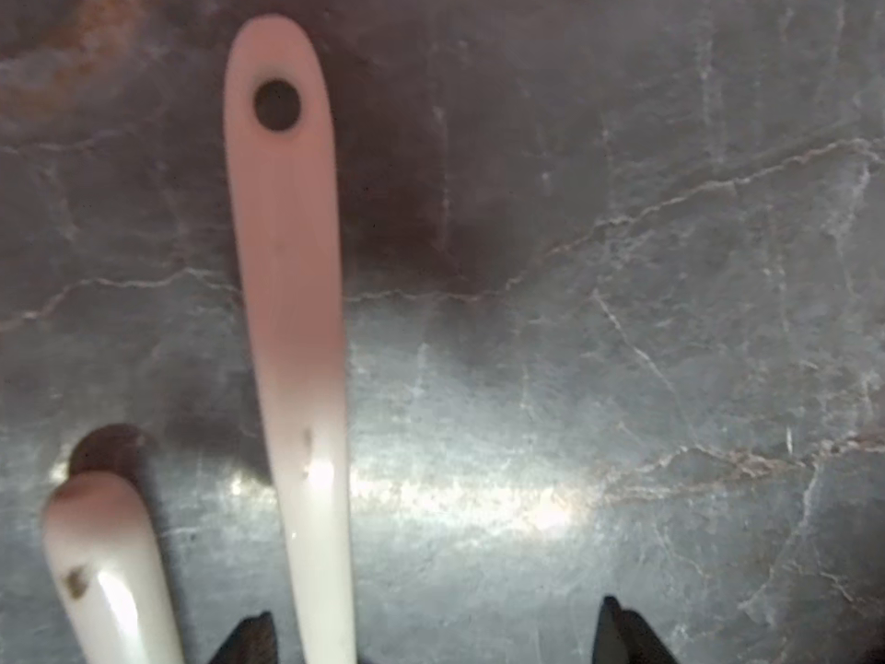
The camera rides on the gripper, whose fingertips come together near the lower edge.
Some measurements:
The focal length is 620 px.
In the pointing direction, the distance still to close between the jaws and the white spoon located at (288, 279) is 0.7 inches.
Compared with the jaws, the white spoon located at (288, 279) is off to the left.
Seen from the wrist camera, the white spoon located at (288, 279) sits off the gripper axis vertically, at 1.9 inches up.
